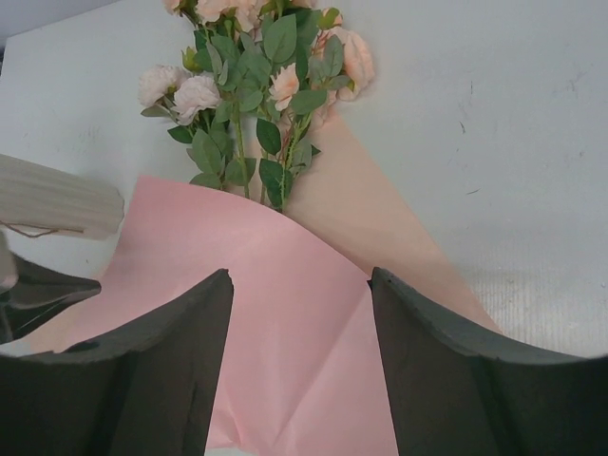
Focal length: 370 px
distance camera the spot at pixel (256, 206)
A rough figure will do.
Its depth is about 16 inches.
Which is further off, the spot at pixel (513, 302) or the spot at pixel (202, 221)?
The more distant is the spot at pixel (202, 221).
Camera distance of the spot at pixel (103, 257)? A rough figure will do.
Maybe 21 inches.
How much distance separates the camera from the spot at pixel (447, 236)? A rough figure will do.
Roughly 14 inches from the viewpoint.
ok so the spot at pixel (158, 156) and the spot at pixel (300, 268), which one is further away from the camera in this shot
It would be the spot at pixel (158, 156).
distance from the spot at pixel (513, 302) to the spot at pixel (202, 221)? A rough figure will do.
Somewhere around 14 inches.
